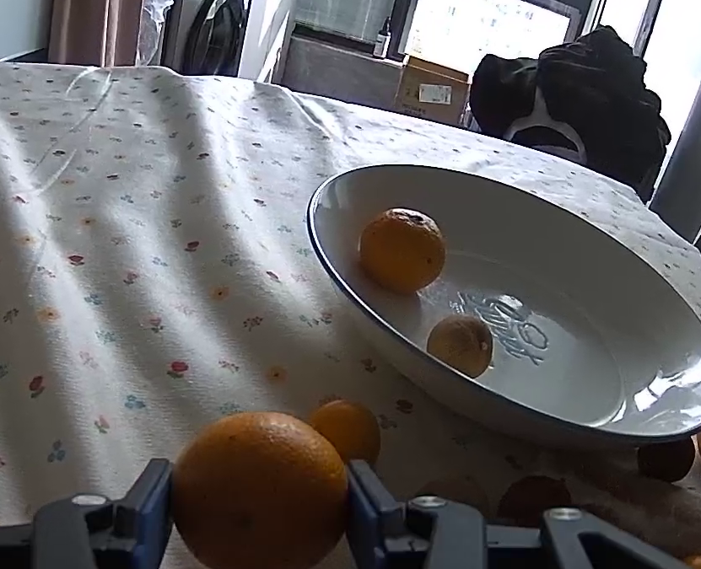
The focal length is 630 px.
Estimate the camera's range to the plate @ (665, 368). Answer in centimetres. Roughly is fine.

about 28 centimetres

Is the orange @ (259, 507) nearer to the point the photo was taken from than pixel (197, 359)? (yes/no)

yes

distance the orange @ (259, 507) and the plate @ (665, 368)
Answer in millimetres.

about 235 millimetres

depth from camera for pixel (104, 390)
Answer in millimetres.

about 193 millimetres

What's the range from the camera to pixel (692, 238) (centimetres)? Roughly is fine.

about 130 centimetres

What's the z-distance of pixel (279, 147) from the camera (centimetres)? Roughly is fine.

about 43 centimetres

